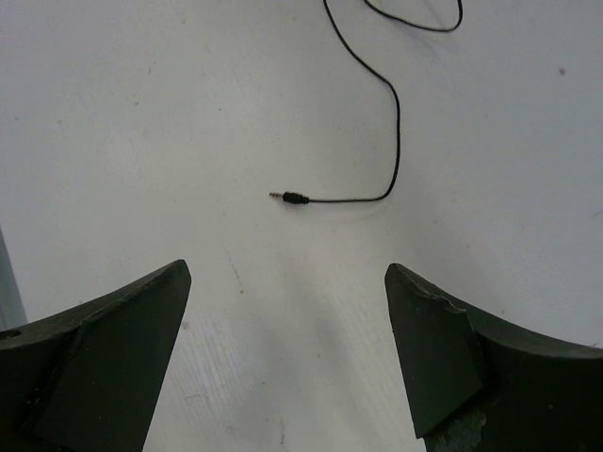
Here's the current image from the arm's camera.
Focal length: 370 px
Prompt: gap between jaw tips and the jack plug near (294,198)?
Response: about 15.1 cm

